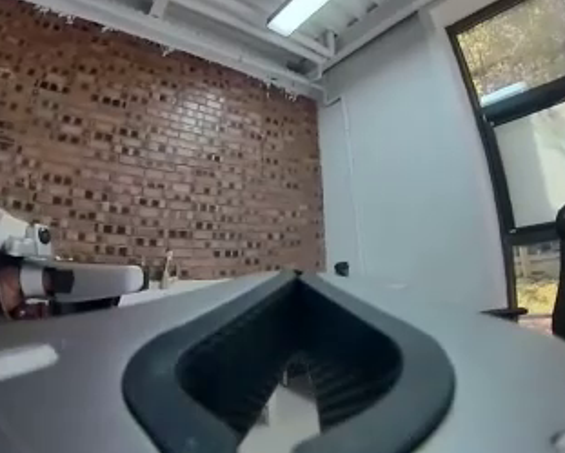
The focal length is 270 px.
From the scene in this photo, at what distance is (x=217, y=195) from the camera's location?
190.9 cm

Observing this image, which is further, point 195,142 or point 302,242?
point 302,242

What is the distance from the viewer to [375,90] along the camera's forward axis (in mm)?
1936

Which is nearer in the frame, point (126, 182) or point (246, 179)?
point (126, 182)

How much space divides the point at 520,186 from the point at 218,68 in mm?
2349

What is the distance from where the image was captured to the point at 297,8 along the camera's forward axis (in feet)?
4.354

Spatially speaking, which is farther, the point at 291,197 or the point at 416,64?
the point at 291,197

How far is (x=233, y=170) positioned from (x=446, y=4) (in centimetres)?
200.2

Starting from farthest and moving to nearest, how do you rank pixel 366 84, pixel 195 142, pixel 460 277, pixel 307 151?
1. pixel 307 151
2. pixel 366 84
3. pixel 195 142
4. pixel 460 277

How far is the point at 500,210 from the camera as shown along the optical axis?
1.483 m

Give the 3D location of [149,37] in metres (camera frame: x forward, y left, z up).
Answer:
(1.590, 1.013, 1.301)

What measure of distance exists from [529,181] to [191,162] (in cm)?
221.1

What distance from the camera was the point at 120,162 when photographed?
5.067 feet

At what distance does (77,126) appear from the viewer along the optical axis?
1.385m

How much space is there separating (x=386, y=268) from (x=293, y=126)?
4.625 feet

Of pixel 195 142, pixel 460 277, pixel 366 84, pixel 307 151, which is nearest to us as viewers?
pixel 460 277

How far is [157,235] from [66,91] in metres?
1.054

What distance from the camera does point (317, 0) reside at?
4.128ft

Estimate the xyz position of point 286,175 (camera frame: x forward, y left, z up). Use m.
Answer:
(2.254, -0.028, 0.412)

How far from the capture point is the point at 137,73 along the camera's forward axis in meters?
1.570

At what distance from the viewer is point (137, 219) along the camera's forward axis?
1.608 metres

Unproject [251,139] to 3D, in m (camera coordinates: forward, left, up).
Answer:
(2.084, 0.250, 0.671)

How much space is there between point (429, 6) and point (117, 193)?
2.505 metres
